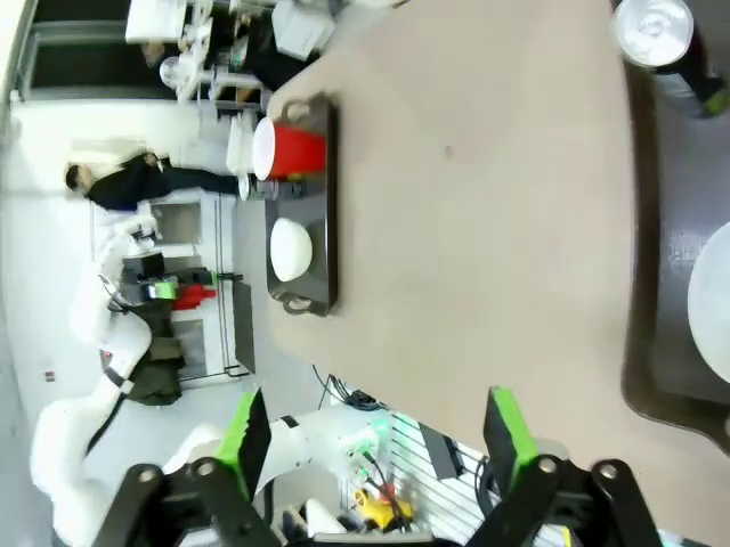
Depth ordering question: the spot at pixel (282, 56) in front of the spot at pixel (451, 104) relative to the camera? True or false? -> false
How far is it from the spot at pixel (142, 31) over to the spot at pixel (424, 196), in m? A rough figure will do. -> 2.9 meters
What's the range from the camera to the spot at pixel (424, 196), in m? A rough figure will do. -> 0.5 meters
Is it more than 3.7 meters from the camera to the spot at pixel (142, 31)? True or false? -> false
